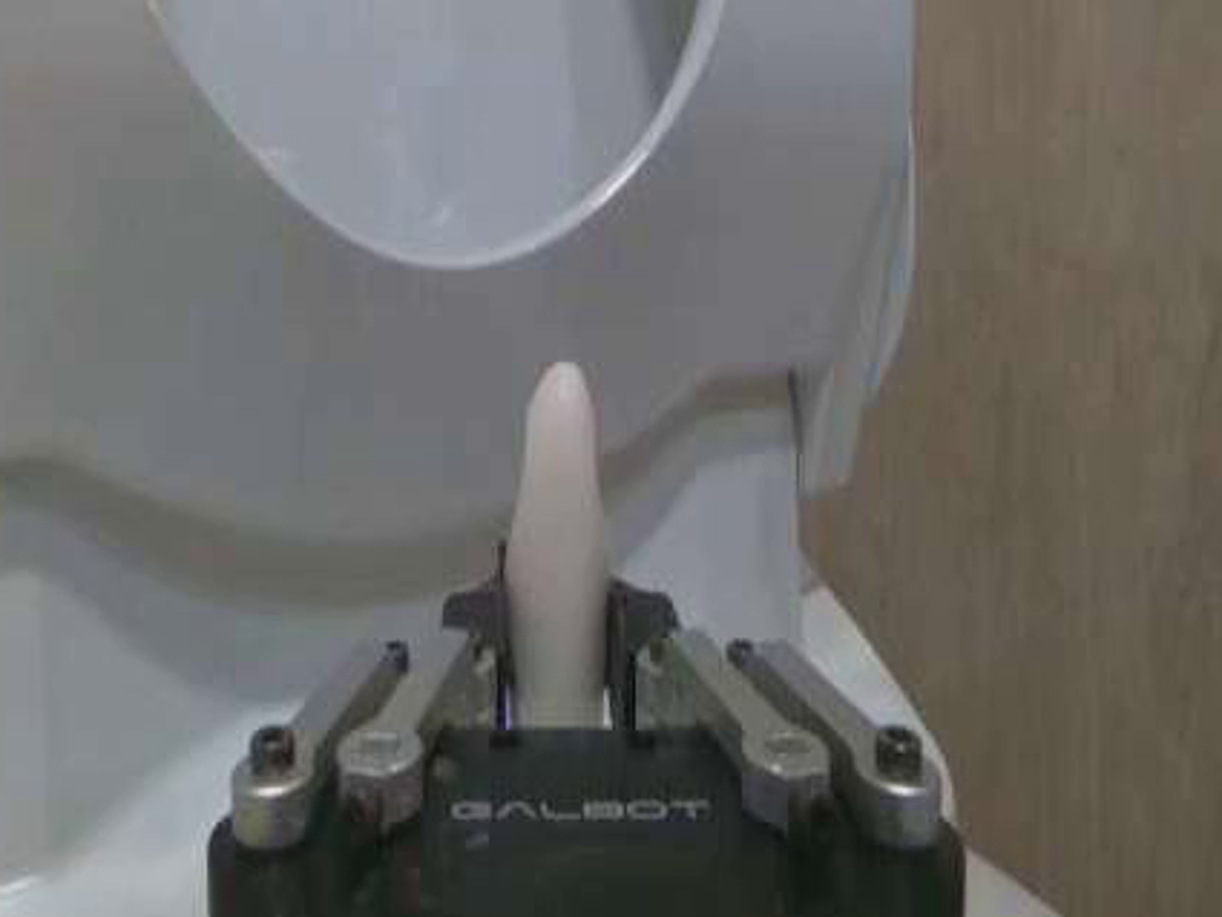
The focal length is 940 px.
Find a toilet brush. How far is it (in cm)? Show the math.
Pixel: (556, 541)
Edges: (505, 550), (608, 542)
Span in pixels = sqrt((608 - 505)^2 + (550 - 542)^2) = 103 px
True span: about 2.0 cm
Distance = focal length * true span / span in pixels = 940 * 2.0 / 103 = 18.3 cm
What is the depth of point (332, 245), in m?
0.229
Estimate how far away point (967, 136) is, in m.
0.659
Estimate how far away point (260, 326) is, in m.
0.222
